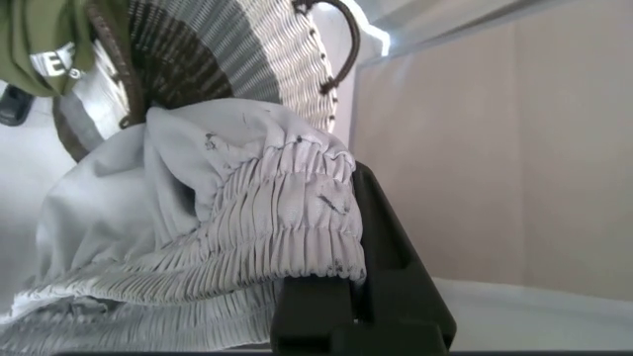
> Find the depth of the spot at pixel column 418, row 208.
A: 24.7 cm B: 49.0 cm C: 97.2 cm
C: 97.2 cm
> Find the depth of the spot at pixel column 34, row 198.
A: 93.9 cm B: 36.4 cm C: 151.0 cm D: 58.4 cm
D: 58.4 cm
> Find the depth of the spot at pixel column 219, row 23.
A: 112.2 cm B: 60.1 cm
B: 60.1 cm
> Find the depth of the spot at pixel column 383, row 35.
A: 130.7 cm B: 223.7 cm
A: 130.7 cm
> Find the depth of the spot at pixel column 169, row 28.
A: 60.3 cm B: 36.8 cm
A: 60.3 cm
